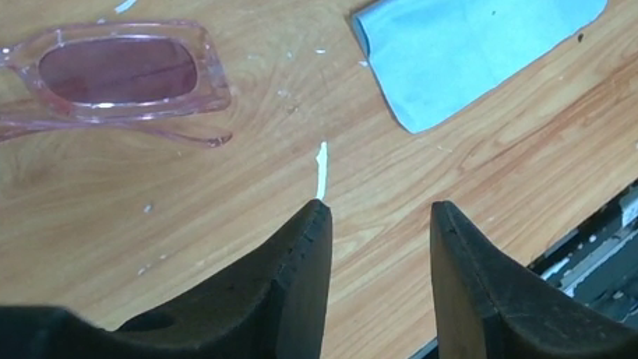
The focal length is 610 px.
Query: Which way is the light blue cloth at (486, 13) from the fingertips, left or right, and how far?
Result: The left/right gap between the gripper fingers and the light blue cloth at (486, 13) measures 49 mm to the right.
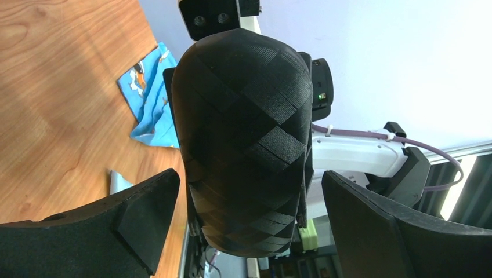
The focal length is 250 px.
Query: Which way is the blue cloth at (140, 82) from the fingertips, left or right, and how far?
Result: The left/right gap between the gripper fingers and the blue cloth at (140, 82) measures 179 mm to the left.
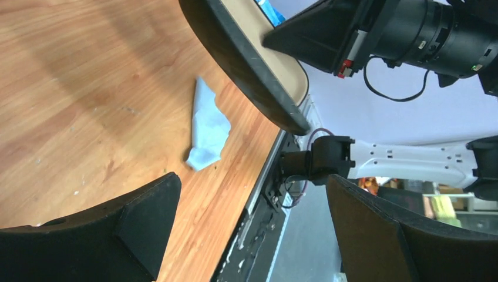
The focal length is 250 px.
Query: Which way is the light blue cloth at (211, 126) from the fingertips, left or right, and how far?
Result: The left/right gap between the gripper fingers and the light blue cloth at (211, 126) measures 66 mm to the left.
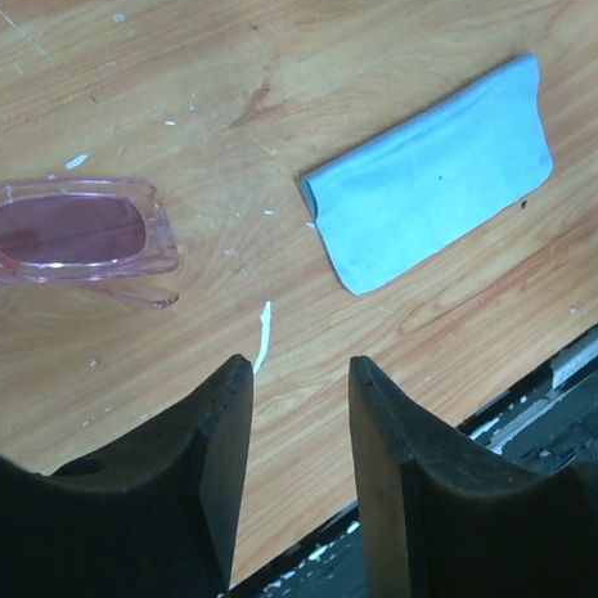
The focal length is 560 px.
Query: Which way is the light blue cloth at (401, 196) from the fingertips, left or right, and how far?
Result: The left/right gap between the gripper fingers and the light blue cloth at (401, 196) measures 47 mm to the right.
